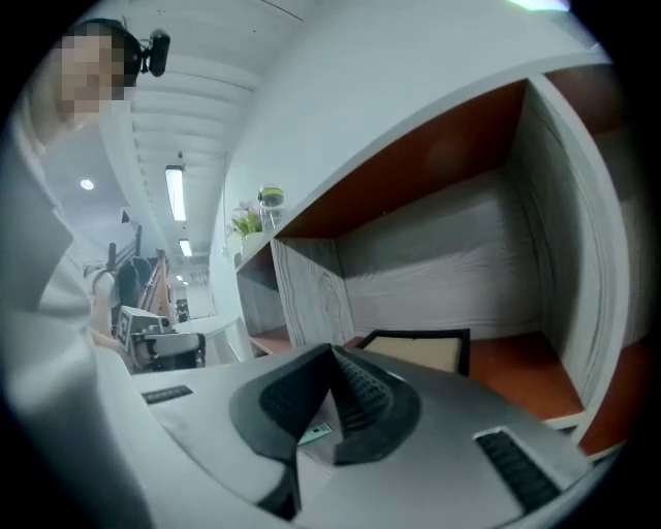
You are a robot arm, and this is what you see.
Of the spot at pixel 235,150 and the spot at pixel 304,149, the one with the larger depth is the spot at pixel 235,150.
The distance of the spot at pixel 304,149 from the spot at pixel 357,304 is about 41.0 centimeters.
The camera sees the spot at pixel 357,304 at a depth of 28.5 centimeters.
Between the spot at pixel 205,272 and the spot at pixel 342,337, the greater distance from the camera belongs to the spot at pixel 205,272.
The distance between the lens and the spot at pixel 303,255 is 25.0 centimeters.
